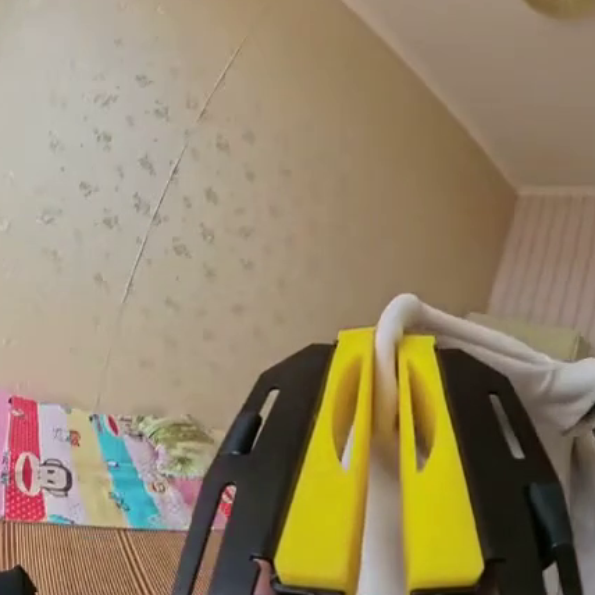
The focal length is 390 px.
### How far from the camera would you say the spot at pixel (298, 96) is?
I'd estimate 188cm.

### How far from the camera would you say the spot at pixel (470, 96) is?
I'd estimate 218cm.

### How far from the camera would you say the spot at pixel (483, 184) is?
I'd estimate 263cm.

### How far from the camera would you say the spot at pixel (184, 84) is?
I'd estimate 163cm.

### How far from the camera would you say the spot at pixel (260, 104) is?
I'd estimate 180cm.

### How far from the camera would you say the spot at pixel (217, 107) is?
I'd estimate 171cm.

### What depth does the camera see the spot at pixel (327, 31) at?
Roughly 191cm.

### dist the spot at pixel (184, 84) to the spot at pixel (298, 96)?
Roughly 57cm in a straight line.

